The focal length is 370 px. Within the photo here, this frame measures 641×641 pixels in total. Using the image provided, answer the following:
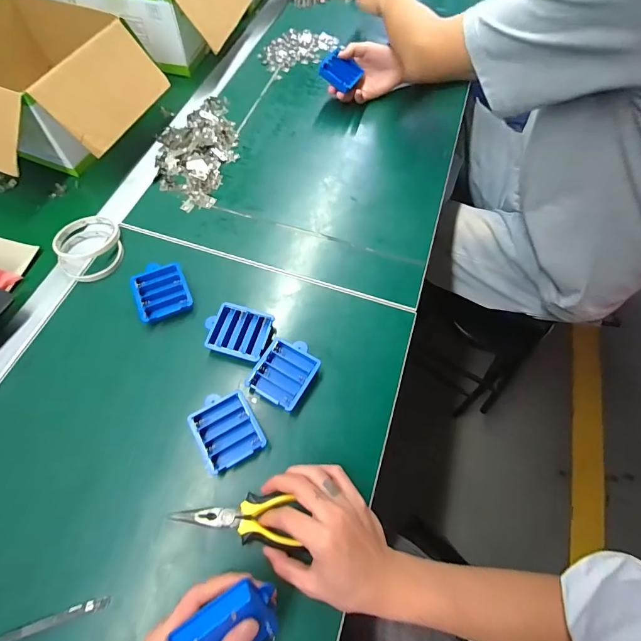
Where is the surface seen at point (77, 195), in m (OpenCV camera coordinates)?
(-0.389, -0.200, 0.591)

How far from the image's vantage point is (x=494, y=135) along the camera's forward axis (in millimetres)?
844

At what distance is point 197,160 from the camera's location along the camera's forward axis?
60.7cm

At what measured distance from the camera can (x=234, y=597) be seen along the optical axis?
0.283 meters

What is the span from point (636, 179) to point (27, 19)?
3.334 feet

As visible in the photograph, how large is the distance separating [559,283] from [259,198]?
0.540 meters

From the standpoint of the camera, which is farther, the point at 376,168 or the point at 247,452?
the point at 376,168

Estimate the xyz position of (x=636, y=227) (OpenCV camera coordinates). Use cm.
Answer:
(49.3, -14.5, 59.0)

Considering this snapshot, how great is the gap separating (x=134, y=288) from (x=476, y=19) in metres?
0.571

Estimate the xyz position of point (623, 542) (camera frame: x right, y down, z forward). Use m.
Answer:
(0.892, 0.654, 1.113)

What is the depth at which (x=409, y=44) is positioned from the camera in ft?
1.876

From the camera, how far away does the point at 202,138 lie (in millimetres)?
630

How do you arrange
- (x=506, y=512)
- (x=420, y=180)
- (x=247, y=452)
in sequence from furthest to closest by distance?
(x=506, y=512) > (x=420, y=180) > (x=247, y=452)

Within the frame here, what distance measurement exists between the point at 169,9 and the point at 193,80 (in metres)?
0.123

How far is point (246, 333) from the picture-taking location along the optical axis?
0.462m

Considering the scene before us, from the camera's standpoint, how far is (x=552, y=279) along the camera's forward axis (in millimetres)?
673

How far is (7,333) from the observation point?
17.95 inches

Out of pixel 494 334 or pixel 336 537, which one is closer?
pixel 336 537

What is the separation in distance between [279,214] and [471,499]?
992 millimetres

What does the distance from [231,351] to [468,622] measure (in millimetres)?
343

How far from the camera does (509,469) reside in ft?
3.721

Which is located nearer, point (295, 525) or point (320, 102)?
point (295, 525)

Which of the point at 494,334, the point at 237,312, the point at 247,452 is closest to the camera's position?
the point at 247,452
